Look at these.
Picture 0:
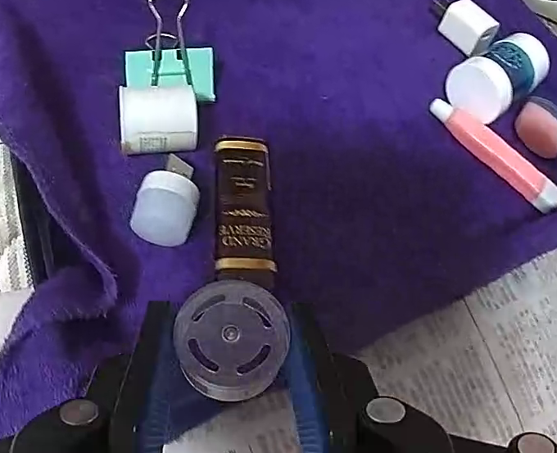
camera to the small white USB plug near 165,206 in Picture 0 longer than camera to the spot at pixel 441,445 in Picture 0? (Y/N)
Y

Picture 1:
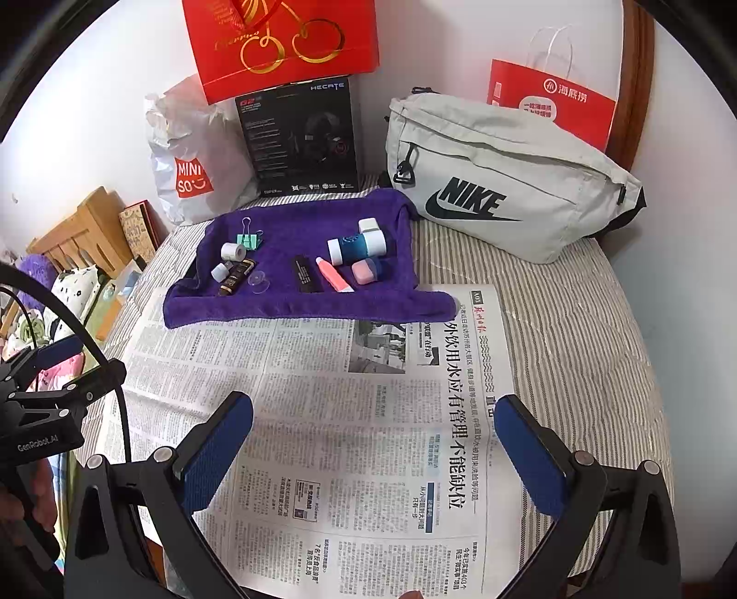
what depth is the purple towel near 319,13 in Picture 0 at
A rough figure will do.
~11 inches

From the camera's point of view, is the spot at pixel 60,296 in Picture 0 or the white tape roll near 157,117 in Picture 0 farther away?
The white tape roll near 157,117 in Picture 0

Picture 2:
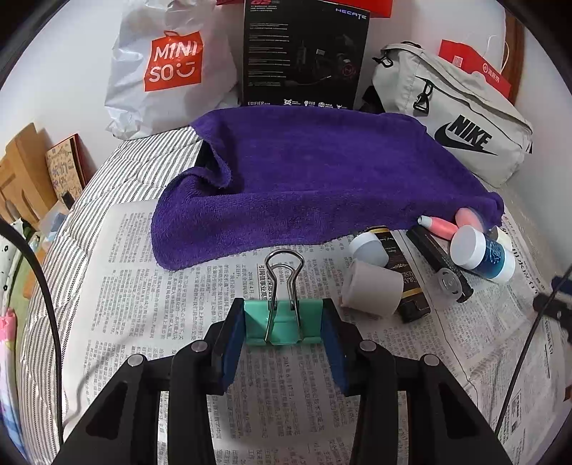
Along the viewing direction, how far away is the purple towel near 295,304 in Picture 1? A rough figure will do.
~13 inches

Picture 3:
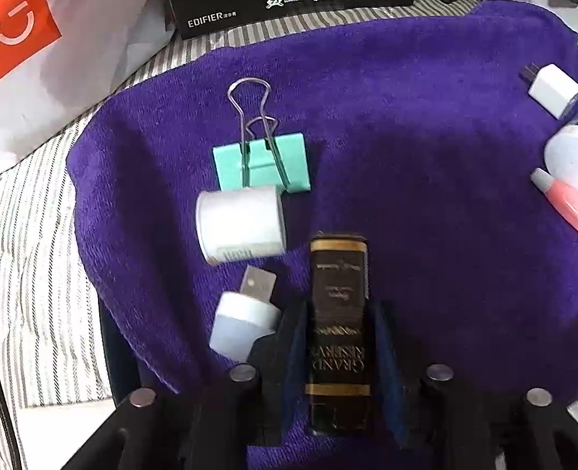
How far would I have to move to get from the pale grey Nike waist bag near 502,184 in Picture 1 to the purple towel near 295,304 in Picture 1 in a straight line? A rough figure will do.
~12 inches

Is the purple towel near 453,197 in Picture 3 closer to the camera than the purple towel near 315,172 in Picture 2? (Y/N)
Y

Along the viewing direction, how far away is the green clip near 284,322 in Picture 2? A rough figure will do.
~4 inches

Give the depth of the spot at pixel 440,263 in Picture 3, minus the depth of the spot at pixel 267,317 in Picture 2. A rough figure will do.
1 inch

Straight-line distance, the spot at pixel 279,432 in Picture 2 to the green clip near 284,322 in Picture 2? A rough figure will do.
~2 inches

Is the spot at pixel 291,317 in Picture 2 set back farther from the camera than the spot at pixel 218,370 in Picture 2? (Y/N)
Y

